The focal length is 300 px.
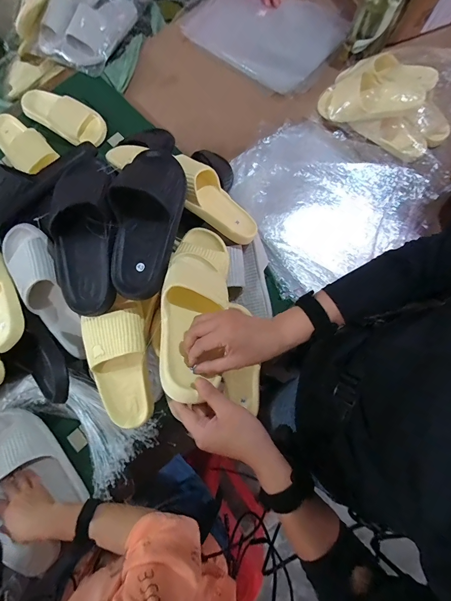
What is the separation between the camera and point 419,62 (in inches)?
28.31

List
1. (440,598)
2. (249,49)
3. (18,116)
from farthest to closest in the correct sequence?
(249,49) > (18,116) > (440,598)

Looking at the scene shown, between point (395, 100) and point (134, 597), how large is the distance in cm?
97.3

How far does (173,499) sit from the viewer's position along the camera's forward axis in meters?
0.650

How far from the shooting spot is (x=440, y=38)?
86.0cm

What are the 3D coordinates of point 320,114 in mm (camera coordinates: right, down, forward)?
(244, -478, 779)

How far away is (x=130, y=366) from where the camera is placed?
52.2 centimetres

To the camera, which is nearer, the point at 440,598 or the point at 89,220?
the point at 440,598

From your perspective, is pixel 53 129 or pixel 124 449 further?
pixel 53 129

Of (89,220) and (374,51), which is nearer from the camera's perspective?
(89,220)

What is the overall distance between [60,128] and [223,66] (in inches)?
17.54

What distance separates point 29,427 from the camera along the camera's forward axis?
1.954 ft

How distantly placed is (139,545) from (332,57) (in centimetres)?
114.9

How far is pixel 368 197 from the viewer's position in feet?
2.310

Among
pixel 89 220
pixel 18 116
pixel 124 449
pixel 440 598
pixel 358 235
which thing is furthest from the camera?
pixel 18 116

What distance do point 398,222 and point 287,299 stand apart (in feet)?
1.053

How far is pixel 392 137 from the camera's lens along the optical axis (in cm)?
72.9

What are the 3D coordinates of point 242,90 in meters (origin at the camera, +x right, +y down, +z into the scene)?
(0.047, -0.560, 0.809)

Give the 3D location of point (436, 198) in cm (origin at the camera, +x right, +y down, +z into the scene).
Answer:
(51.5, -25.0, 74.2)

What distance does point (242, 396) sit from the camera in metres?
0.634

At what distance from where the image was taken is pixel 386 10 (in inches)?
26.83

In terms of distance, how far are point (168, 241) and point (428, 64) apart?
0.776 meters

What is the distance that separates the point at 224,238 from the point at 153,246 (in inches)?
6.15
